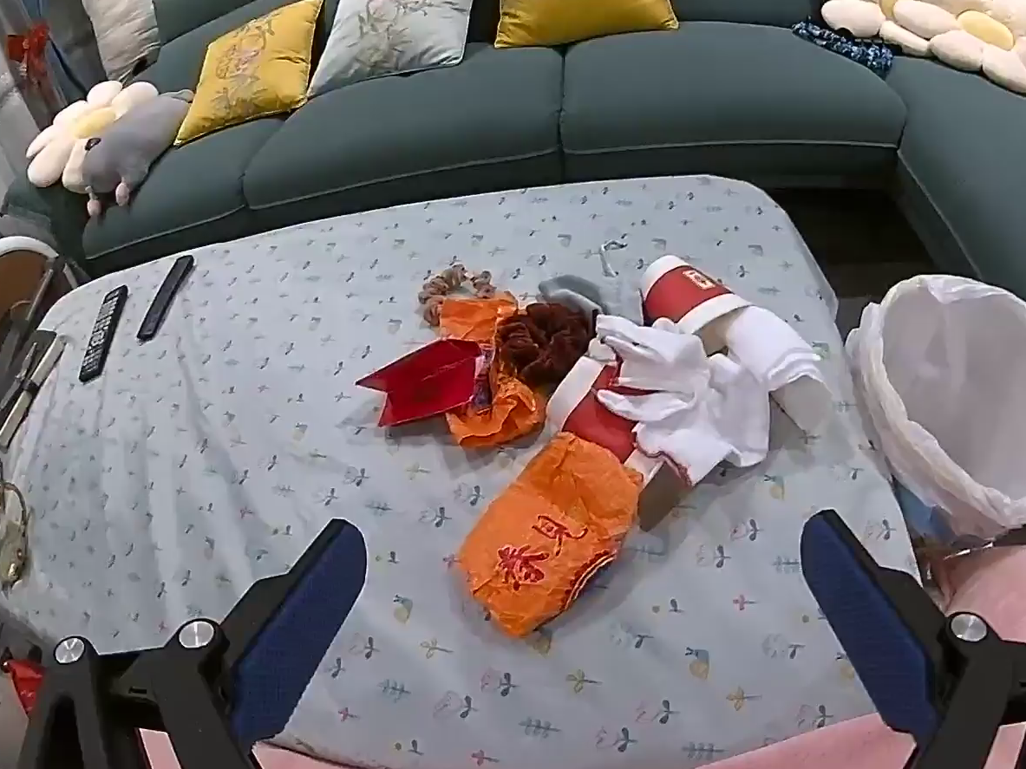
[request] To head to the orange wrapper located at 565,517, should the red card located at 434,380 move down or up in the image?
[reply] down
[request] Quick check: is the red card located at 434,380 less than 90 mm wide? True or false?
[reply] true
